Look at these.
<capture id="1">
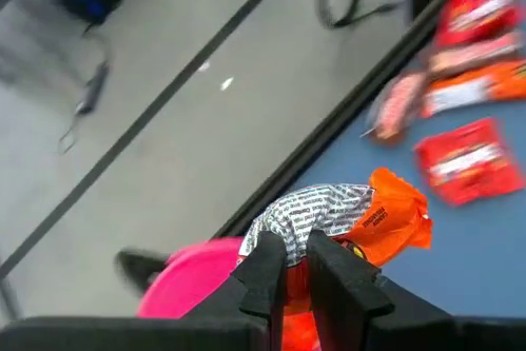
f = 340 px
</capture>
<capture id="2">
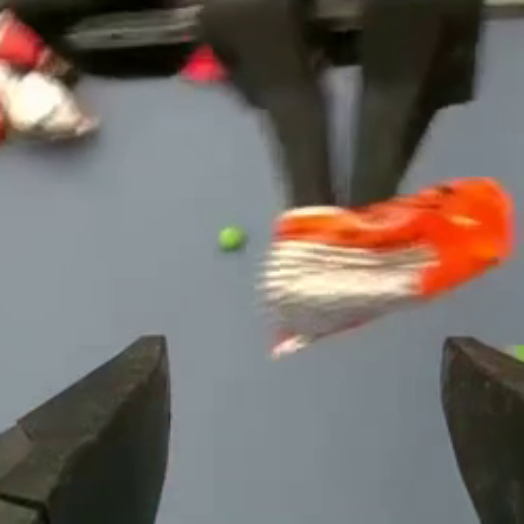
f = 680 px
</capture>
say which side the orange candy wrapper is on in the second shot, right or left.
Right
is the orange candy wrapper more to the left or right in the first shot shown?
Right
